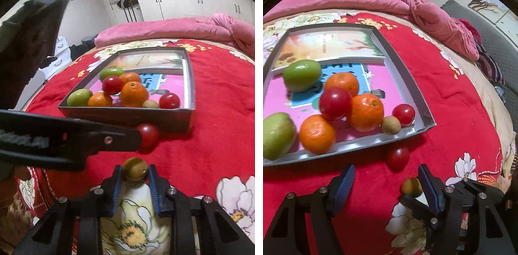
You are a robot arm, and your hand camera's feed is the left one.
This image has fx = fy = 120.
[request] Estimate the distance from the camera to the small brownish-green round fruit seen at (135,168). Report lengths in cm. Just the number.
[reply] 10.8
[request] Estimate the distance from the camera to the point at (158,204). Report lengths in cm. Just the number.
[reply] 6.3
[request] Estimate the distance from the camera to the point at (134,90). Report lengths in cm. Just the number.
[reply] 15.2
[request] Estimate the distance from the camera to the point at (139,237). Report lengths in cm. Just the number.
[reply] 7.5
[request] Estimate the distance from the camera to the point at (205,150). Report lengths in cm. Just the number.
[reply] 10.8
